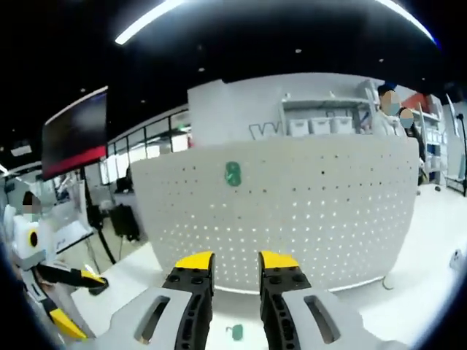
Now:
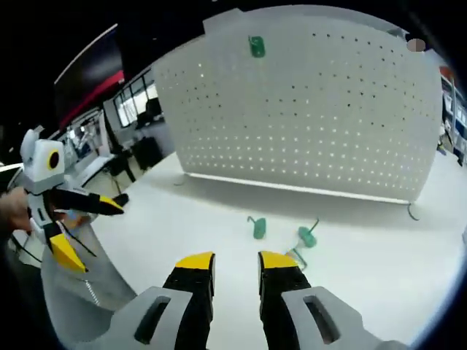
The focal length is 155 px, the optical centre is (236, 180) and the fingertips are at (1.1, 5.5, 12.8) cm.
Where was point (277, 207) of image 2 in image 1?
[253, 313]
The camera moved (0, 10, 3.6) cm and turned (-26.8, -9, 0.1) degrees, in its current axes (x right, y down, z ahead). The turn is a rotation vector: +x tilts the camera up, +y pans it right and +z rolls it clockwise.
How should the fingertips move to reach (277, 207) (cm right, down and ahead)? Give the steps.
Match in image 1: (253, 313)
Lens distortion: too large to triangulate
Depth ≈ 31.7 cm
Right of the camera ≈ 8.7 cm
Down from the camera ≈ 5.7 cm
From the fingertips = (right, down, depth) − fingertips = (8.7, 5.7, 31.7) − (1.1, 5.5, 12.8) = (7.6, 0.2, 18.9) cm
Between the fingers? no
